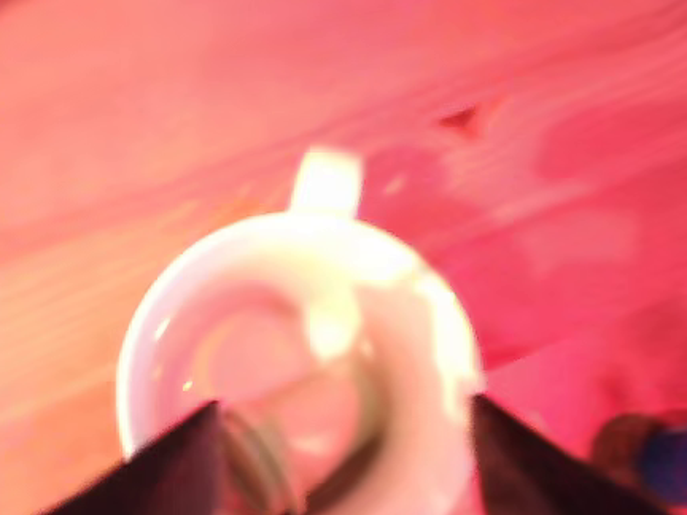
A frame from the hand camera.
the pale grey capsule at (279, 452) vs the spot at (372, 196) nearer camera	the pale grey capsule at (279, 452)
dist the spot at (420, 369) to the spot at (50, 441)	121 mm
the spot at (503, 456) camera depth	106 mm
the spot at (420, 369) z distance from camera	181 mm
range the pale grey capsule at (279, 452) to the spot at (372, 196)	109 mm
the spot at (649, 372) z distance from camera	263 mm
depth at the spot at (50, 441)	221 mm
